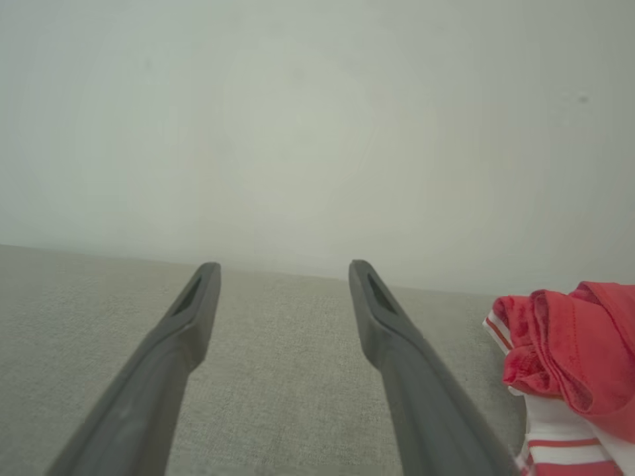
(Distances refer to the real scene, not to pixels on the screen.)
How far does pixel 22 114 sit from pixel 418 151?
2.204 ft

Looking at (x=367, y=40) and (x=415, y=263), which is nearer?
(x=367, y=40)

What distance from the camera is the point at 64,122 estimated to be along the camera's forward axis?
533 millimetres

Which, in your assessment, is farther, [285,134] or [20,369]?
[285,134]

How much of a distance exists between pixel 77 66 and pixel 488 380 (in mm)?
684

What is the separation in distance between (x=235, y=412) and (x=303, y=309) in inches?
5.48

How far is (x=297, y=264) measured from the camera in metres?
0.558

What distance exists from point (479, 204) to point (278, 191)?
0.964ft

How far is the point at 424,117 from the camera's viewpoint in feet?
1.472

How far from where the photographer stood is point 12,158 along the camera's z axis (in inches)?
22.75

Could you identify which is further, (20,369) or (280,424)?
(20,369)

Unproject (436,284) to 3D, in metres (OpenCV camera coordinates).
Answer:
(0.192, 0.075, 0.530)

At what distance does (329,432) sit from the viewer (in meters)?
0.205

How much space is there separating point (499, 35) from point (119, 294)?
536 millimetres

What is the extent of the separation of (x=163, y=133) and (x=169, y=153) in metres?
0.030

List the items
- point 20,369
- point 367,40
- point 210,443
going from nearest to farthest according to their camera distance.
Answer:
point 210,443 < point 20,369 < point 367,40

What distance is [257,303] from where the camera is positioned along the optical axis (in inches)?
13.58

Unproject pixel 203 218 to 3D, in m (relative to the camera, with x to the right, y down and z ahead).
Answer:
(-0.198, -0.034, 0.556)

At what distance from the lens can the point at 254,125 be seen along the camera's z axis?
0.486m

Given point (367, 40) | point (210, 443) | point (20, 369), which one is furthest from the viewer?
point (367, 40)

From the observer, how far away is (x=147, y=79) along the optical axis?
0.486 metres

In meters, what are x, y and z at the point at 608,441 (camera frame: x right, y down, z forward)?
(0.159, 0.110, 0.169)

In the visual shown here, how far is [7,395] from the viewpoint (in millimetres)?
214
